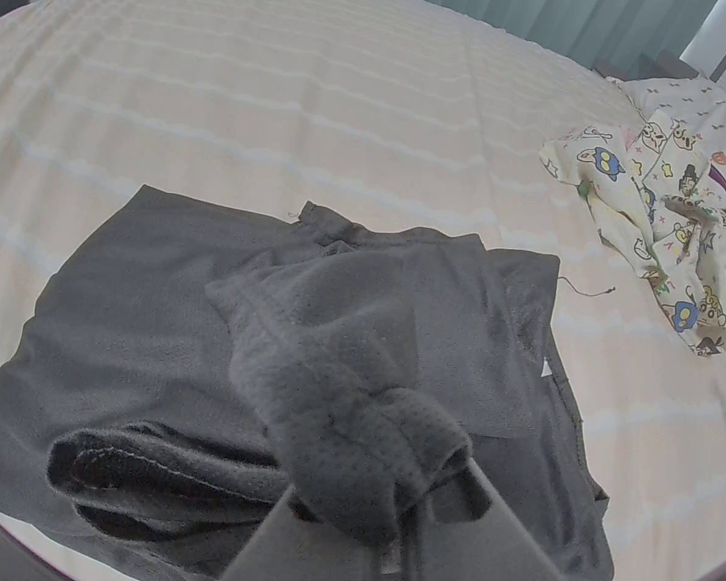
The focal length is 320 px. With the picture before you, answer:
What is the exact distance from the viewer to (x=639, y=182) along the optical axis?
0.292 metres

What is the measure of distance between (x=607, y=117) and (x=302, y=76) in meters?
0.682

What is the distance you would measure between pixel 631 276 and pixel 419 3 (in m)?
0.965

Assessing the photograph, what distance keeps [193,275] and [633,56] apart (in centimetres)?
187.1

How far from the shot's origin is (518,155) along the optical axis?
32.9cm

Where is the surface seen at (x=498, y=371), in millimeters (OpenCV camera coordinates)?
(75, 47, 169)

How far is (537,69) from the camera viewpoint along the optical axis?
584mm

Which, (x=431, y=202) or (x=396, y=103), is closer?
(x=431, y=202)

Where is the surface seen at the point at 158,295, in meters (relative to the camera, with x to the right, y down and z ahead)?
(-0.104, 0.005, 0.150)

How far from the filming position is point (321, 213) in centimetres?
21.0

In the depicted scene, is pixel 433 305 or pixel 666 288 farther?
pixel 666 288

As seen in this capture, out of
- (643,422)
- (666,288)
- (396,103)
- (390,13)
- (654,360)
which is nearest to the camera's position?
(643,422)

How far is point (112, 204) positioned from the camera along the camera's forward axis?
0.193 metres

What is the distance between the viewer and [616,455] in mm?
173

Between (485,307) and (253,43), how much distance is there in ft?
1.470

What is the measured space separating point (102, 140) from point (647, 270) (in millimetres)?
551

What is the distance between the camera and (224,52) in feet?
1.059

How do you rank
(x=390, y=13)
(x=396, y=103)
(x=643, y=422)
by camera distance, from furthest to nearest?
(x=390, y=13), (x=396, y=103), (x=643, y=422)

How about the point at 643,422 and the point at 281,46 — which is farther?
the point at 281,46

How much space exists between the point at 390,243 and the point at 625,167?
0.315 meters

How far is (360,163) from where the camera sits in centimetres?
26.4

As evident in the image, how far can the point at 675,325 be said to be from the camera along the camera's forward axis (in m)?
0.248

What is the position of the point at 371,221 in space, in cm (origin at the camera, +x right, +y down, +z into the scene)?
(0.6, -5.1, 23.5)
